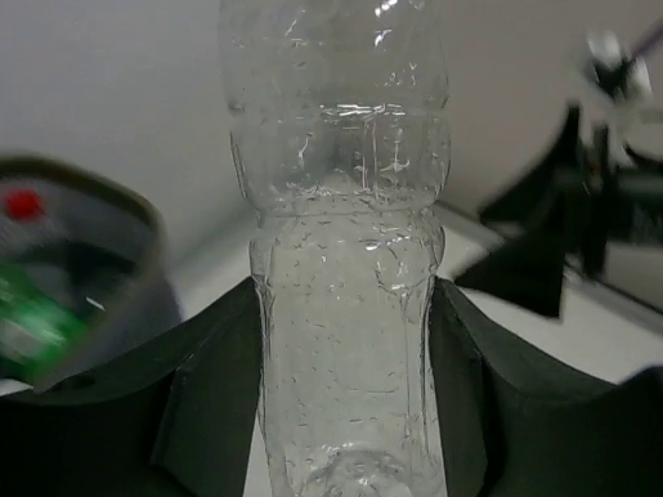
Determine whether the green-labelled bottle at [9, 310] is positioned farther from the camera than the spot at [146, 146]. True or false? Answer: false
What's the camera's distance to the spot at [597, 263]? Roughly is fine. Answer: 321 millimetres
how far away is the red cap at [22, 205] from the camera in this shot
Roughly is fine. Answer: 508 millimetres
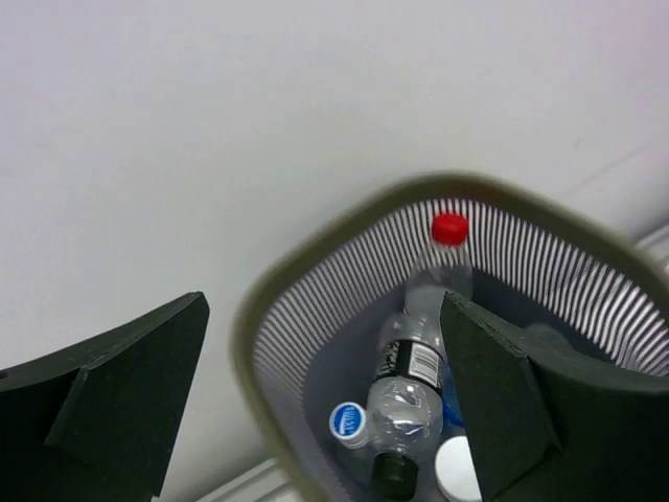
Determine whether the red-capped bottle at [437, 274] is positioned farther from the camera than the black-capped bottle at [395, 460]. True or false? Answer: true
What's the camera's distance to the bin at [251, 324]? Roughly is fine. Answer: 311 millimetres
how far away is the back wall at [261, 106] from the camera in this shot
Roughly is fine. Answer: 303 millimetres
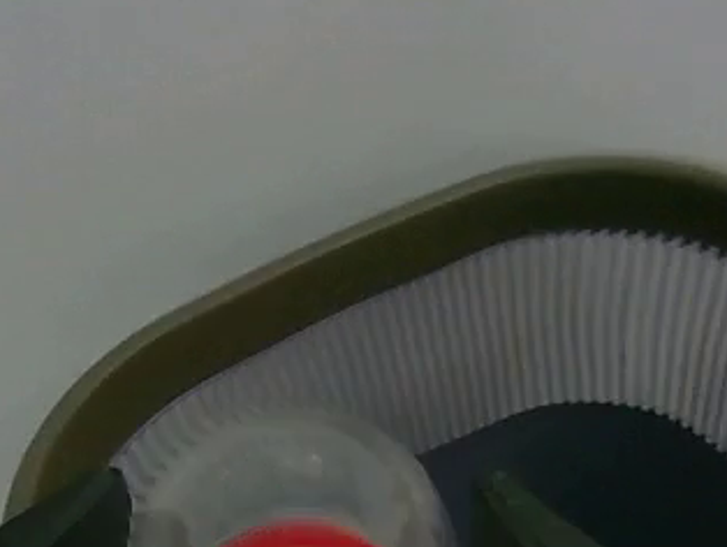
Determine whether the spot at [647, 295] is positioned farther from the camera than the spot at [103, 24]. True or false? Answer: true
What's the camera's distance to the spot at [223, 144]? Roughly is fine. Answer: 311 millimetres
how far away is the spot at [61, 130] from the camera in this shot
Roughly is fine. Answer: 293 millimetres
